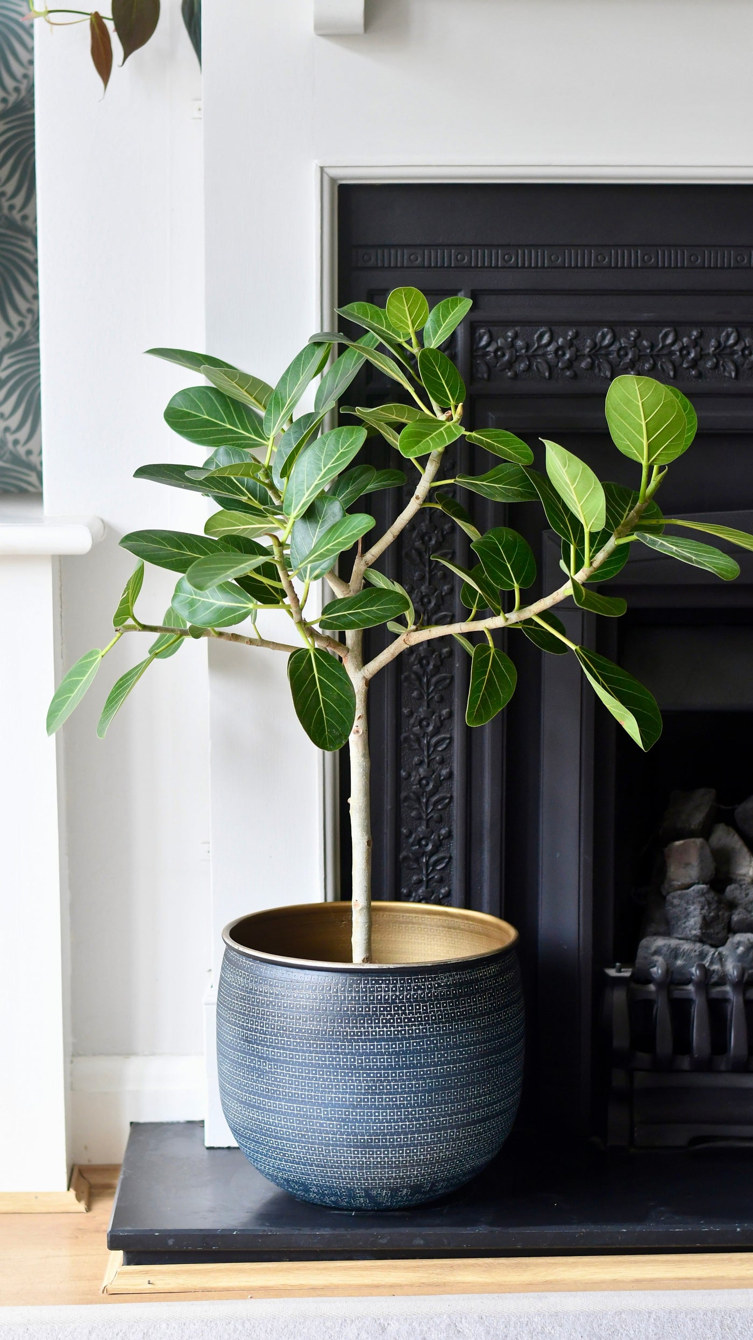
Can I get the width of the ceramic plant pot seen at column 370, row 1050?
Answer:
about 0.28 m
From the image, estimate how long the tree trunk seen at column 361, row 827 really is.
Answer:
about 0.26 m
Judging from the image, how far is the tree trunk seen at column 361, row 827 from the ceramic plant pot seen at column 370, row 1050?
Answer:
about 0.21 m
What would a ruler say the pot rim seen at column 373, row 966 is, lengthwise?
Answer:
about 0.27 m
